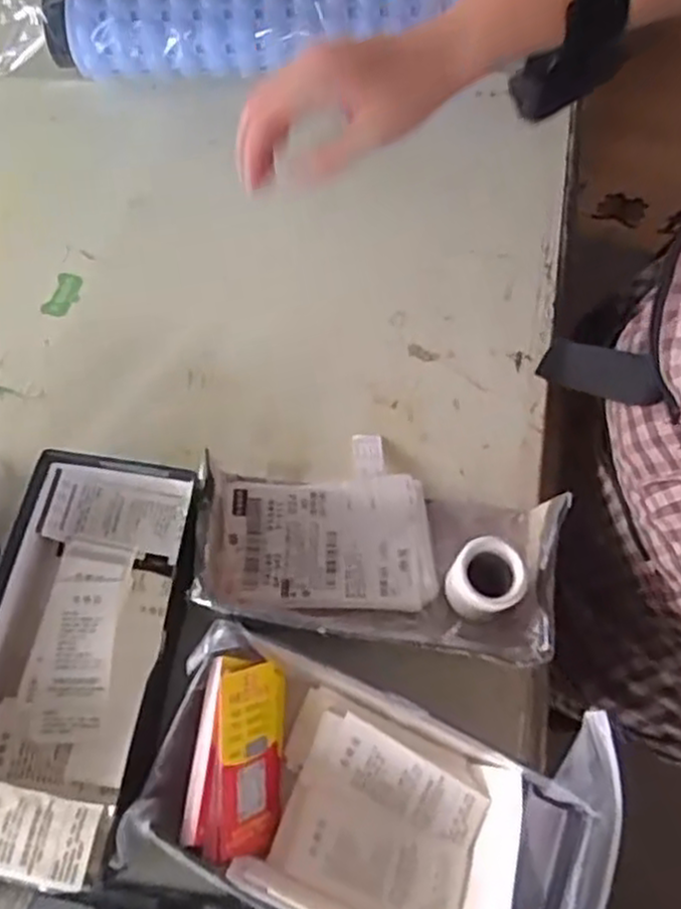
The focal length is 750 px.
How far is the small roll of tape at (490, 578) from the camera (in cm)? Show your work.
Edge pixels: (484, 535), (484, 620)
Actual size ≈ 5.2 cm
Size in pixels = 620 - 535 = 85 px
Depth = focal length * actual size / size in pixels = 750 * 5.2 / 85 = 45.9 cm
